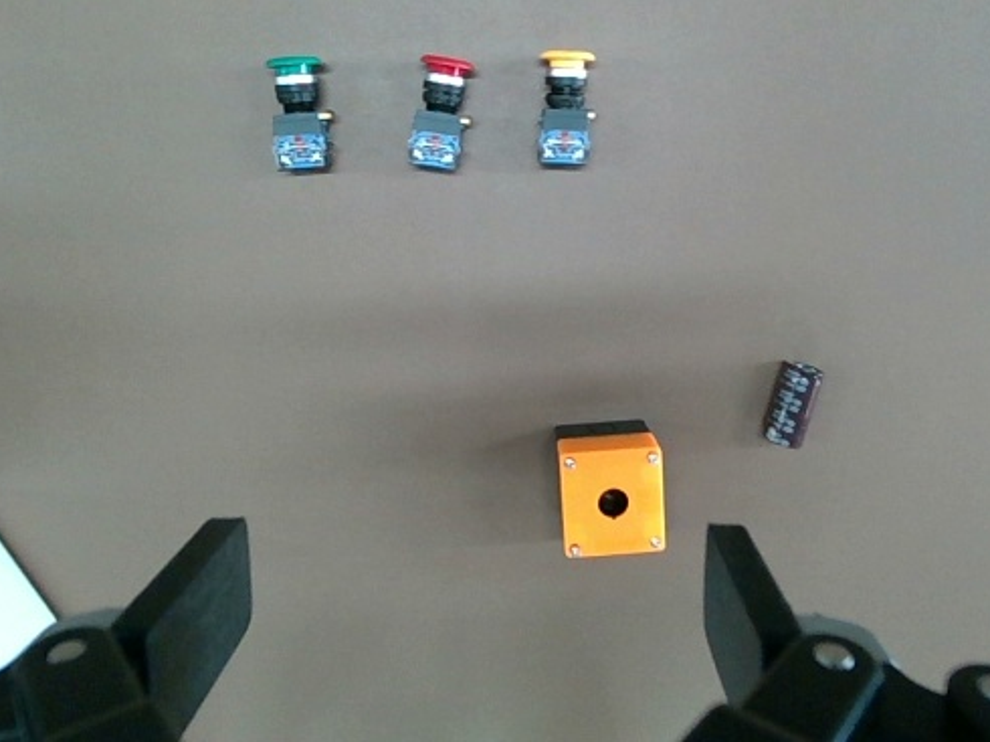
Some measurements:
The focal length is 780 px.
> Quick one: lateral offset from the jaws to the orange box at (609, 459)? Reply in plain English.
0.066 m right to line up with the orange box.
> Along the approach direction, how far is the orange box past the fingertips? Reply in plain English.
Around 0.376 m to go.
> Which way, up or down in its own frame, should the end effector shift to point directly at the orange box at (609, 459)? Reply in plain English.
In gripper coordinates, pointing straight at the orange box at (609, 459) requires the gripper to move down.
